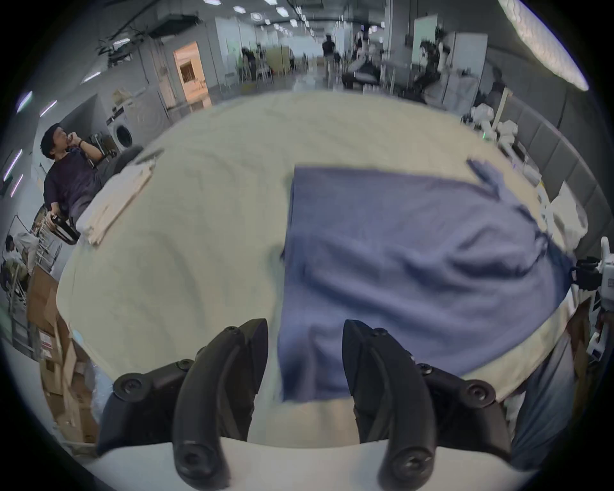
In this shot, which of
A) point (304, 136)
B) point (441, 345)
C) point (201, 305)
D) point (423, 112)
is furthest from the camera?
point (423, 112)

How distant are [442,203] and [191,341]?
394mm

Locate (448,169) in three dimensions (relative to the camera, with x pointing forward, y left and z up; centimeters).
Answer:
(29.9, -31.5, 17.1)

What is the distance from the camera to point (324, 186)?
0.839 feet

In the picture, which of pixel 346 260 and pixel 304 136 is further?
pixel 304 136

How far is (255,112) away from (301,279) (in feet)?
2.11

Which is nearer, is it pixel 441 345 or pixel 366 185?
pixel 441 345

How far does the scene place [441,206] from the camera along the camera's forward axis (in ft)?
0.76

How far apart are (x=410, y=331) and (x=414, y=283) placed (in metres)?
0.05

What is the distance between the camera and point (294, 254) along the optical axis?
197 mm

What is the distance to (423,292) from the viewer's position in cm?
16.4

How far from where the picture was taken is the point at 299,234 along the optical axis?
0.21m

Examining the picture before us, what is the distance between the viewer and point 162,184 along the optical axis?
31.4 cm

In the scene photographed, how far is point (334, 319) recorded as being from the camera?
0.16m

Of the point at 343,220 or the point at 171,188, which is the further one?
the point at 171,188

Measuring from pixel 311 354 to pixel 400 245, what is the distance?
150 millimetres

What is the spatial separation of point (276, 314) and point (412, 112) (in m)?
0.86

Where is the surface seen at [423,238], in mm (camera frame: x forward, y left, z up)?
(199, -146, 9)

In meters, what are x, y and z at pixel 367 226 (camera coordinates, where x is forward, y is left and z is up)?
(0.212, -0.074, 0.023)

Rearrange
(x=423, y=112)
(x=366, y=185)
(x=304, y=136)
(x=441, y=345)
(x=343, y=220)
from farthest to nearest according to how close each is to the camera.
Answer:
(x=423, y=112), (x=304, y=136), (x=366, y=185), (x=343, y=220), (x=441, y=345)

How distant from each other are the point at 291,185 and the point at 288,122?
11.64 inches

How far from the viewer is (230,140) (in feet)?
1.27

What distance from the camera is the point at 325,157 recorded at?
30.7 centimetres
